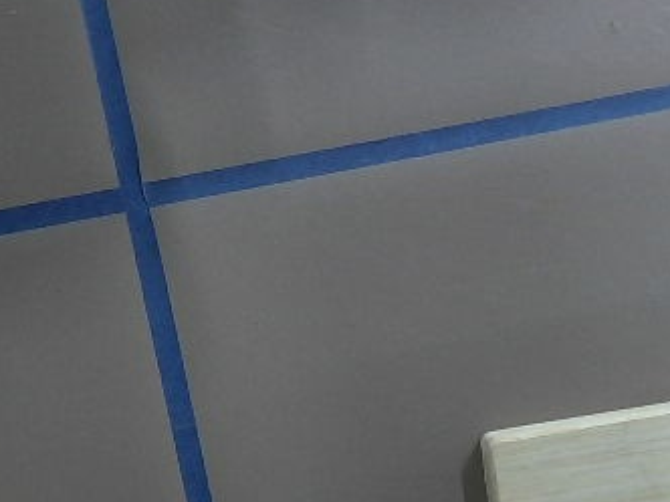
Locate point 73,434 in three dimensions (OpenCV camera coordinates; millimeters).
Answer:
(-103, 73, 374)

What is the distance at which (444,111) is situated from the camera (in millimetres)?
387

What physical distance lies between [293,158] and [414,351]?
0.09 metres

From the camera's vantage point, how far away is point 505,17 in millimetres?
390

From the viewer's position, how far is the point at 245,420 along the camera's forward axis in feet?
1.24

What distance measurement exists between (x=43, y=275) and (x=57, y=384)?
43 mm

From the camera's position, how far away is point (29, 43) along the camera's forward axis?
14.93 inches

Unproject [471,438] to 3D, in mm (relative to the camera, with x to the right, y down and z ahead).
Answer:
(56, 78, 382)

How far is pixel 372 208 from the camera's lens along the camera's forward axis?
38.4cm

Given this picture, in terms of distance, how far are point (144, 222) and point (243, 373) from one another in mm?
72

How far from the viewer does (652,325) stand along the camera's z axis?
388 millimetres

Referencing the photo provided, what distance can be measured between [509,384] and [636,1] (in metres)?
0.17

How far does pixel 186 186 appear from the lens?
1.248 feet

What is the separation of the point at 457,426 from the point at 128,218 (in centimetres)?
15.7

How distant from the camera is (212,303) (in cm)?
37.9

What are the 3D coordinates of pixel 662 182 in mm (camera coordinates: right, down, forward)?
(138, -29, 391)

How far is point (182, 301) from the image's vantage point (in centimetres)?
37.8

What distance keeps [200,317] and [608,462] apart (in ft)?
0.57
